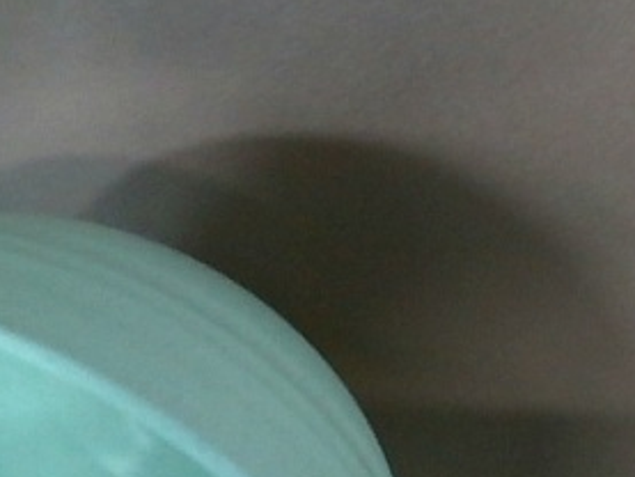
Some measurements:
point (x=143, y=37) / point (x=150, y=331) distance (mm): 84
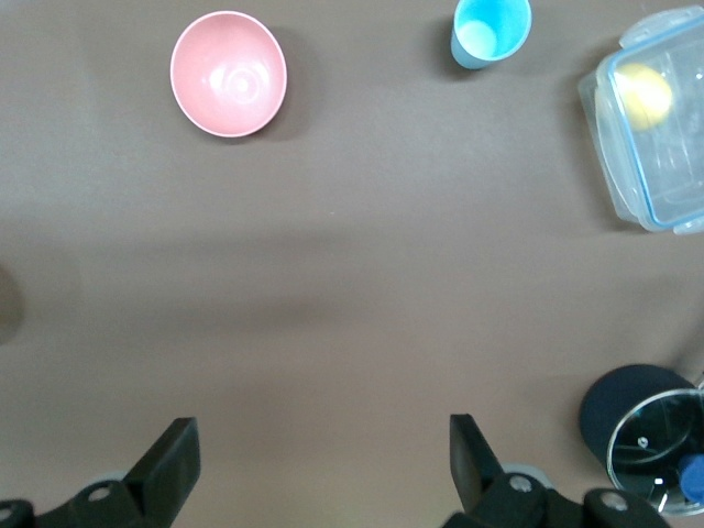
point (x=486, y=457) / point (x=182, y=191) distance (mm): 548
